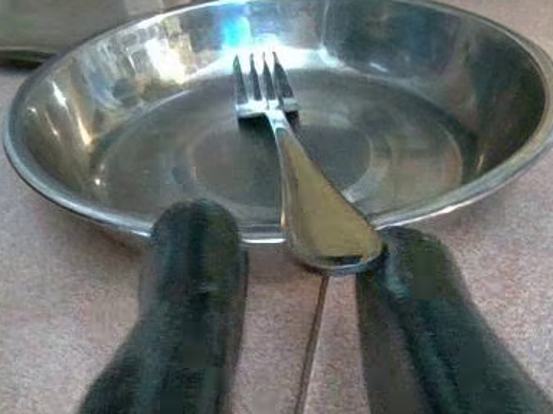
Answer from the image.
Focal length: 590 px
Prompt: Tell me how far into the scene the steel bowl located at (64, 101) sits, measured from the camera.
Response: around 190 mm

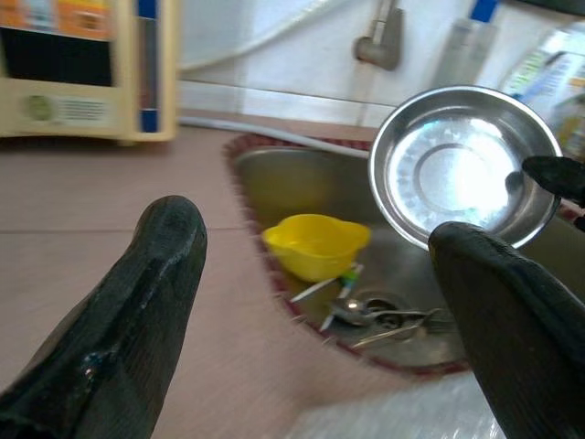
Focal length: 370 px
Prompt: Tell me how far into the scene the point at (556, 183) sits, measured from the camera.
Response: around 247 mm

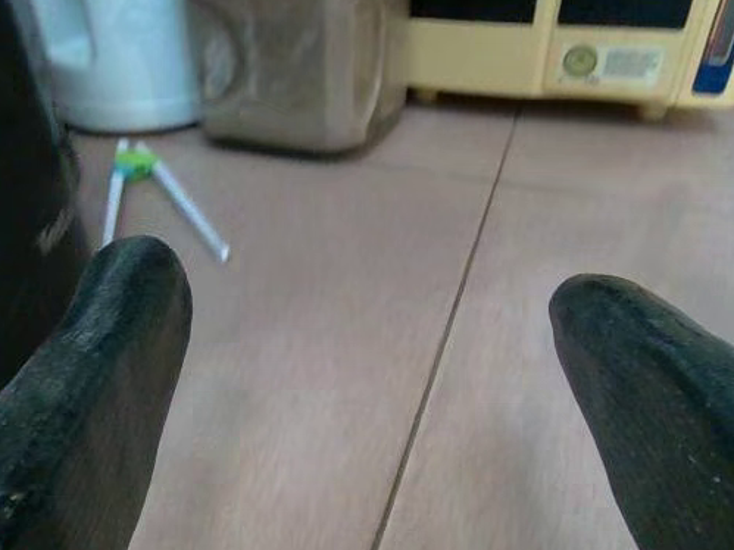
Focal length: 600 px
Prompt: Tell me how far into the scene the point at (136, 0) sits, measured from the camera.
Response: around 345 mm

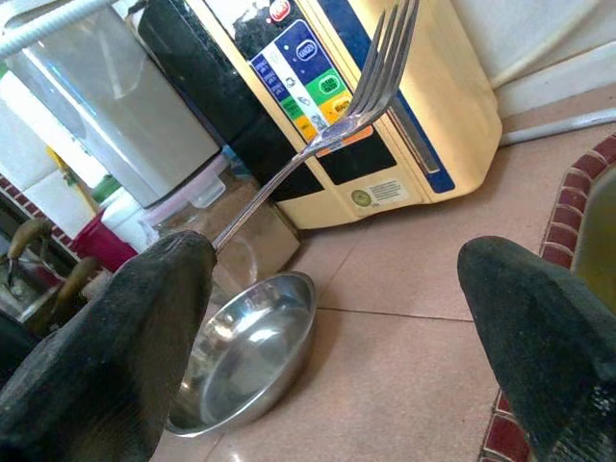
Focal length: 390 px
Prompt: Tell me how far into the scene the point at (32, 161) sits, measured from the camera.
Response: around 591 mm

